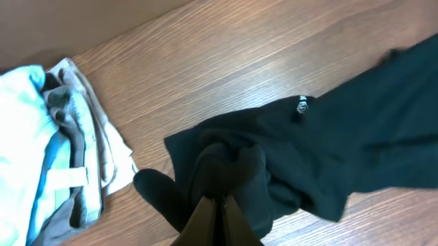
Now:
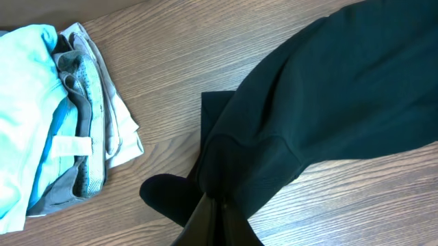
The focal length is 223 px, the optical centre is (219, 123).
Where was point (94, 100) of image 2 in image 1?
[86, 130]
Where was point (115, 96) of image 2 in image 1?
[106, 124]
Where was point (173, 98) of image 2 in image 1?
[163, 120]
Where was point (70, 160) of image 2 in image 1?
[66, 193]
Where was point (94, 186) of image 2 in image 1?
[92, 215]
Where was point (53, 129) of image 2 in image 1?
[47, 164]
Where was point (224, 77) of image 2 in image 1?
[210, 94]
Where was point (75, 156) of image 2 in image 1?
[71, 188]
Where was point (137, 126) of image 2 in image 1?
[130, 151]
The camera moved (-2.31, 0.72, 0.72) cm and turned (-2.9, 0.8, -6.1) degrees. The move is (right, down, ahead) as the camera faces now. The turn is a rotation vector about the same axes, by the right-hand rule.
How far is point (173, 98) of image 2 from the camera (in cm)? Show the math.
Same point in image 1: (163, 120)
Lens distortion: small
Corrected for the turn = (163, 120) rotated by (2.9, -0.8, 6.1) degrees = (161, 103)
Disparity in x = 161 - 173 = -12 px
Pixels from centre = 161 - 219 = -58 px
Depth = (focal length * move right - pixels from centre * move ahead) / disparity = (223 * (-2.31) - (-58) * 0.72) / (-12) = (-515.13 - (-41.76)) / (-12) = -473.37 / (-12) = 39.4 cm
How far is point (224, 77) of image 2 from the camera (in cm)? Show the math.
Same point in image 1: (210, 94)
Lens distortion: small
Corrected for the turn = (210, 94) rotated by (2.9, -0.8, 6.1) degrees = (211, 81)
Disparity in x = 211 - 224 = -13 px
Pixels from centre = 211 - 219 = -8 px
Depth = (focal length * move right - pixels from centre * move ahead) / disparity = (223 * (-2.31) - (-8) * 0.72) / (-13) = (-515.13 - (-5.76)) / (-13) = -509.37 / (-13) = 39.2 cm
